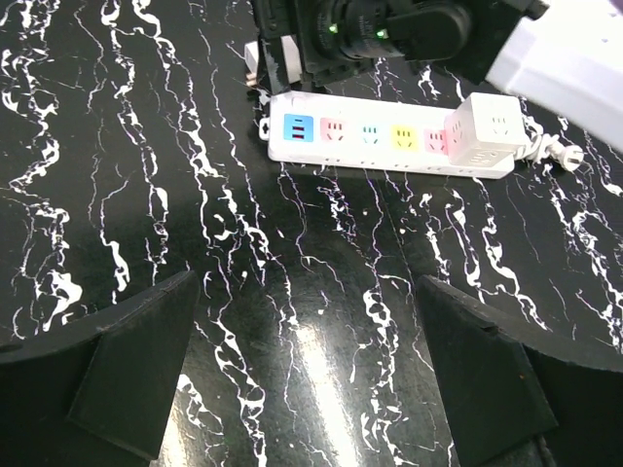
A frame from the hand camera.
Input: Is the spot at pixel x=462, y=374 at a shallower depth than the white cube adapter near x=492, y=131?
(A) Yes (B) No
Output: A
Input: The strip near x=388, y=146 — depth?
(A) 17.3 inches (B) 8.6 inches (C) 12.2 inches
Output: A
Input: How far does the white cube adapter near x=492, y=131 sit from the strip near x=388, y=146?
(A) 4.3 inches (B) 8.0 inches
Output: A
